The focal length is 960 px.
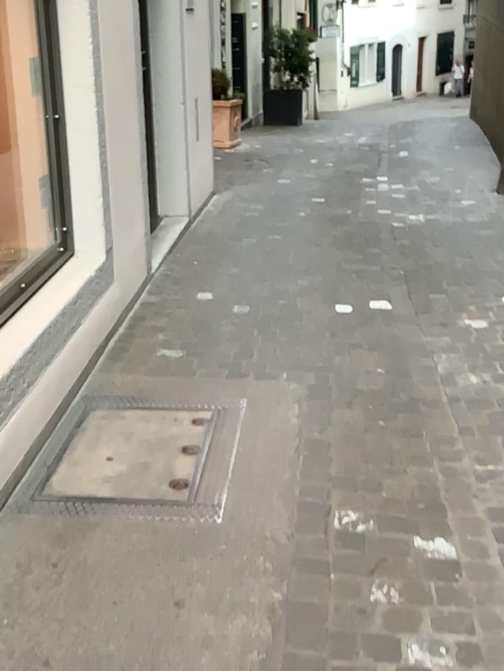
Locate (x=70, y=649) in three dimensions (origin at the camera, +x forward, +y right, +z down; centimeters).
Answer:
(224, -42, 72)

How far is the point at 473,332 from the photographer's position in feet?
14.2

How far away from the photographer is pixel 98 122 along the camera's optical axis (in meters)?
3.93

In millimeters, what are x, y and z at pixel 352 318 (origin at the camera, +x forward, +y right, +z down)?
(4526, 467, -80)

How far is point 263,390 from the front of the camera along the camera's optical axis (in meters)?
3.70

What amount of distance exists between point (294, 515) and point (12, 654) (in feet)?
3.01

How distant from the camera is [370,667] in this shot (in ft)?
7.26

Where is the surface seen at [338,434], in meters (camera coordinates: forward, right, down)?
(3.32, 0.29, 0.34)

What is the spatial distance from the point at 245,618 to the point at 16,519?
0.79 metres

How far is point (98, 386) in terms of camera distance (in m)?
3.76

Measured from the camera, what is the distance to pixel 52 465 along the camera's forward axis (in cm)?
310

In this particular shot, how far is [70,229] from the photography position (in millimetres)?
3990

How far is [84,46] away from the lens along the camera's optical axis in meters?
3.79

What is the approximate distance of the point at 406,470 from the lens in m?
3.08
